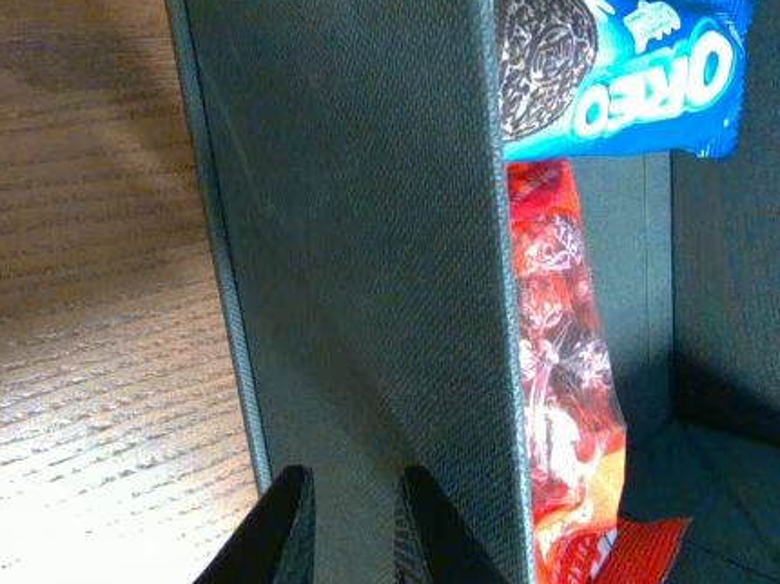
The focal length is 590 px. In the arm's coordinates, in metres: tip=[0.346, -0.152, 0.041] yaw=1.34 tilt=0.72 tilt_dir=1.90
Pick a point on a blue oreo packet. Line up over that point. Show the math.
Blue oreo packet: pixel (623, 51)
Spot straight below the gripper: (208, 410)
Offset right in the image ≈ 0.093 m
Offset up in the image ≈ 0.089 m
Image right, in the arm's axes = (cos(yaw), sin(yaw)) = (cos(1.34), sin(1.34)) = (0.229, 0.973)
Image up, in the arm's axes = (-sin(yaw), cos(yaw)) = (-0.973, 0.229)
Move = offset right × image right + offset up × image up = 0.093 × (0.229, 0.973) + 0.089 × (-0.973, 0.229) = (-0.065, 0.111) m
New position = tip + move = (0.346, -0.152) + (-0.065, 0.111) = (0.281, -0.041) m
Length of the move = √((-0.065)² + 0.111²) = 0.129 m
Already lined up (within 0.02 m)? 0.129 ≥ 0.02, so no
